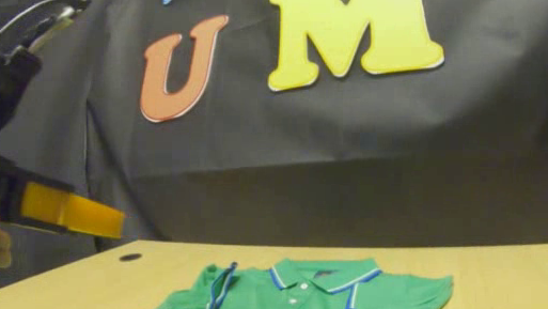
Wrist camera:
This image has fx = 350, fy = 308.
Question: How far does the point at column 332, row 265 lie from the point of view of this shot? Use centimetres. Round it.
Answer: 48 cm.

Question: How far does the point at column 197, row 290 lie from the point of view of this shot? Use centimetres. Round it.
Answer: 45 cm.

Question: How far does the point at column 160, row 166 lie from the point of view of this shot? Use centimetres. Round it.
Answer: 83 cm.

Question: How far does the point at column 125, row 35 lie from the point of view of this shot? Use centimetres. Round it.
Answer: 103 cm.

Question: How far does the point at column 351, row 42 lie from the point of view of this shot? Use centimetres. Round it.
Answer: 60 cm.

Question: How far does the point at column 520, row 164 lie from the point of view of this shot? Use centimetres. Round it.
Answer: 44 cm.

